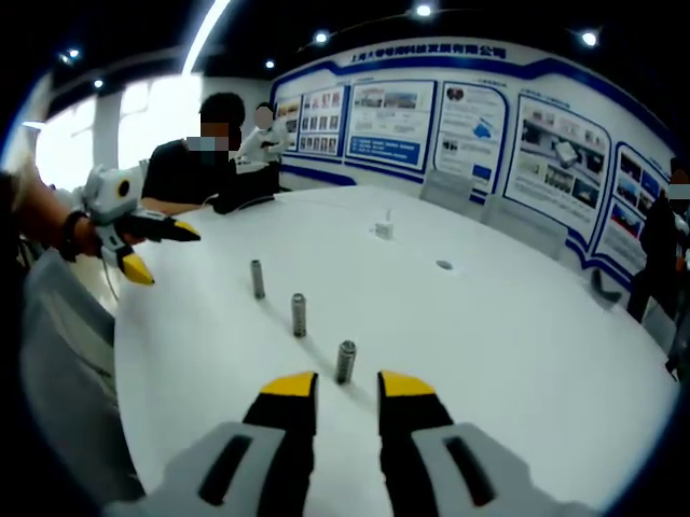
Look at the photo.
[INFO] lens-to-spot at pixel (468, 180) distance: 5 ft
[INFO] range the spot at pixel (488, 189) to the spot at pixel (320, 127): 8 ft
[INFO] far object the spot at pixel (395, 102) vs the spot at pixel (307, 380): the spot at pixel (395, 102)
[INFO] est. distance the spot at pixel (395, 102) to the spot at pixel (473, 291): 8 ft
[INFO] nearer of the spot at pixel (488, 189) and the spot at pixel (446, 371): the spot at pixel (446, 371)
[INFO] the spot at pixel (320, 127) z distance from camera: 10 ft
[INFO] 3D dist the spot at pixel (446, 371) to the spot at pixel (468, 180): 6 ft
